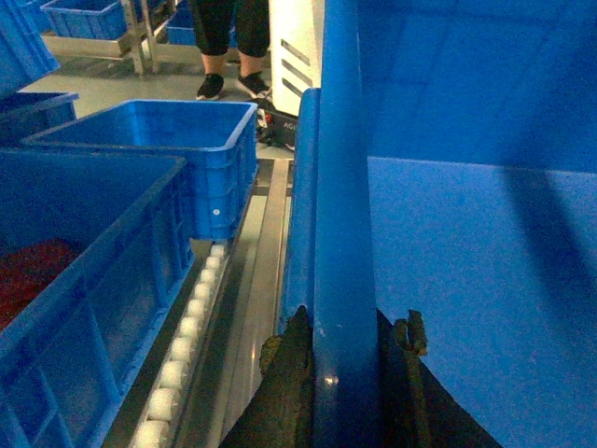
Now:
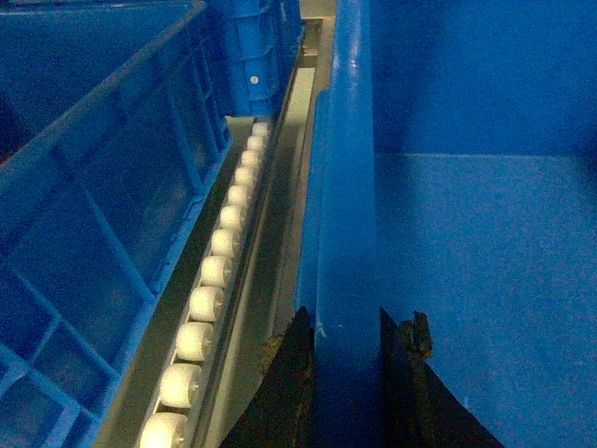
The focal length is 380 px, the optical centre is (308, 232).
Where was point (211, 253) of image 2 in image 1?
[170, 359]
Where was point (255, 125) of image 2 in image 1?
[213, 247]
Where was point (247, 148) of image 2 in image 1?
[206, 267]
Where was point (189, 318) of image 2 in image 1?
[148, 417]
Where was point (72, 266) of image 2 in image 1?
[70, 367]
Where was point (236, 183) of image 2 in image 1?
[195, 297]
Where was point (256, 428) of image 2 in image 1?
on the gripper
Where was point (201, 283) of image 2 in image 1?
[159, 385]
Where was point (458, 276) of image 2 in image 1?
hidden
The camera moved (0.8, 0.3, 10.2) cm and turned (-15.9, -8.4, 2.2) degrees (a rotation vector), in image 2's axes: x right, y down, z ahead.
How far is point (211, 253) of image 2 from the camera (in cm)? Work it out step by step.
Match in image 1: (170, 359)
Lens distortion: small
Corrected for the turn = (170, 359) rotated by (15.9, 8.4, -2.2) degrees = (238, 250)
Disparity in x = 238 - 211 = 27 px
Pixels from centre = 238 - 308 = -70 px
Depth = (focal length * move right - pixels from centre * move ahead) / disparity = (380 * 0.8 - (-70) * 10.2) / 27 = (304 - (-714)) / 27 = 1018 / 27 = 37.7 cm
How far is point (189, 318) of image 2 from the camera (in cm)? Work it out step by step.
Match in image 1: (148, 417)
Lens distortion: small
Corrected for the turn = (148, 417) rotated by (15.9, 8.4, -2.2) degrees = (225, 298)
Disparity in x = 225 - 189 = 36 px
Pixels from centre = 225 - 308 = -83 px
Depth = (focal length * move right - pixels from centre * move ahead) / disparity = (380 * 0.8 - (-83) * 10.2) / 36 = (304 - (-846.6)) / 36 = 1150.6 / 36 = 32.0 cm
